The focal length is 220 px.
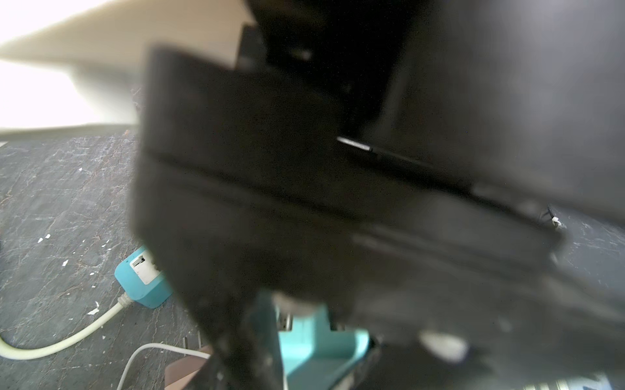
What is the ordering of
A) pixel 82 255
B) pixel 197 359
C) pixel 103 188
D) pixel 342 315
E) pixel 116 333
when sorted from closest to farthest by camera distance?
1. pixel 342 315
2. pixel 197 359
3. pixel 116 333
4. pixel 82 255
5. pixel 103 188

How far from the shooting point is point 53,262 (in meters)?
0.25

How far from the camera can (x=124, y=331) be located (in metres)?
0.22

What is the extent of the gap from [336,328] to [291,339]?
0.01 m

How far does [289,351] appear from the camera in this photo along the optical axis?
67 mm

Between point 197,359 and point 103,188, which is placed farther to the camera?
point 103,188

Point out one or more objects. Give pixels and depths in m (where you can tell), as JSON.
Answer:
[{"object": "teal power block", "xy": [142, 280], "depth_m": 0.216}, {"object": "smooth teal cube charger", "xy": [321, 340]}, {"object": "thick cream cord", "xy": [105, 317]}]

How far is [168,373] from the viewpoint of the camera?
0.18 m

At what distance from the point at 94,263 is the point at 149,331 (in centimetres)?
11.1

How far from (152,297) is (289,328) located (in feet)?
0.71

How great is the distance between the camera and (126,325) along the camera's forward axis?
21.9 cm

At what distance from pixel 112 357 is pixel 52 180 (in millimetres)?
280

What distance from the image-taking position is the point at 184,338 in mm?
214

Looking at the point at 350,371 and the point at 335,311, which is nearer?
the point at 335,311

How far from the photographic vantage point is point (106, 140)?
14.82 inches

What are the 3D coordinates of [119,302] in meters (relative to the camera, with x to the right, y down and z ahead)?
(-0.202, 0.115, 0.229)

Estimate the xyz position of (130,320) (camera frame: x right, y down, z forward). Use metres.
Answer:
(-0.185, 0.128, 0.222)

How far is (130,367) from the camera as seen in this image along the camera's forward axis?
0.20 m
